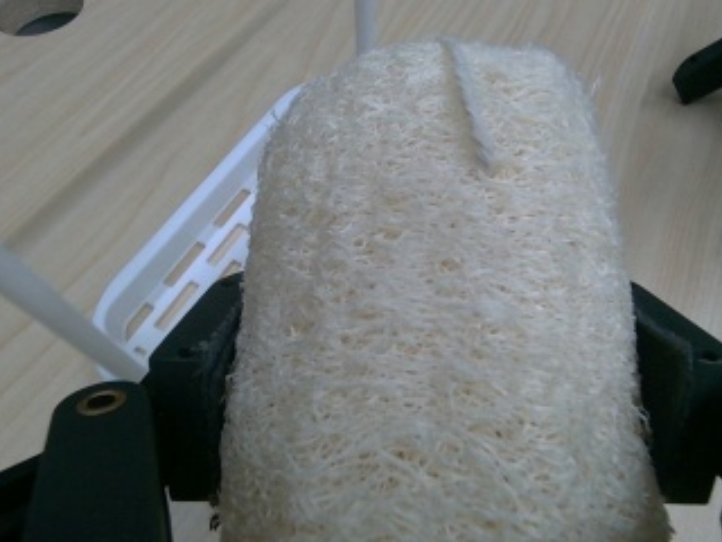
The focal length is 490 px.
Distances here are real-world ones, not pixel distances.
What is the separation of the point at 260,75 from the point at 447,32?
11.0 cm

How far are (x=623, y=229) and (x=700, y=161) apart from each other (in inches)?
2.32

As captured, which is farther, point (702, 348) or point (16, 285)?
point (16, 285)

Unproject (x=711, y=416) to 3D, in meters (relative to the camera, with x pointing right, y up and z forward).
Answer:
(0.049, -0.020, 0.066)

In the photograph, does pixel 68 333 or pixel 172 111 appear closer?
pixel 68 333

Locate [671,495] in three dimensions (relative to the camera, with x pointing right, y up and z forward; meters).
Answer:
(0.045, -0.033, 0.069)

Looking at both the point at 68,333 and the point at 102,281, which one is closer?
the point at 68,333

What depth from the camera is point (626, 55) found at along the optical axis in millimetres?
267

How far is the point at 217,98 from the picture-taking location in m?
0.25

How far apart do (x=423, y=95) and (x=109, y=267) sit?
0.591ft

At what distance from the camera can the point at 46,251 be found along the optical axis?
0.674ft

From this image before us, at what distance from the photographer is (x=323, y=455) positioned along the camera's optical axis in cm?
4.9

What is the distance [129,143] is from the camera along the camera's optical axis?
9.23 inches

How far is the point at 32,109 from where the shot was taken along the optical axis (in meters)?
0.25

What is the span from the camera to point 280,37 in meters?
0.27

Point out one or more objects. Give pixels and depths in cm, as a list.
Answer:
- loofah sponge (429,306): 5.1 cm

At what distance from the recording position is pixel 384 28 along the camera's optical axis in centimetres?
27.9

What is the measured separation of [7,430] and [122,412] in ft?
0.47
